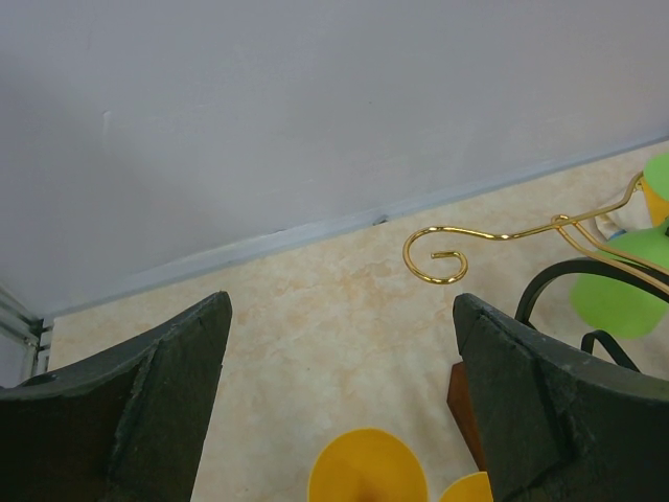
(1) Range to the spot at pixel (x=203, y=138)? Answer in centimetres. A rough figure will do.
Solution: 47 cm
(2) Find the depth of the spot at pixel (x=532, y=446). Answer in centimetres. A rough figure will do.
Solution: 9 cm
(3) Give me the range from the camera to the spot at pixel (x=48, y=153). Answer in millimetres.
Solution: 431 mm
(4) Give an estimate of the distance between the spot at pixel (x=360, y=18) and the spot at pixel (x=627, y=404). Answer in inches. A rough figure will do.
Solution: 18 in
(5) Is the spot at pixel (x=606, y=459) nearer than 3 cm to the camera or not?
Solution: no
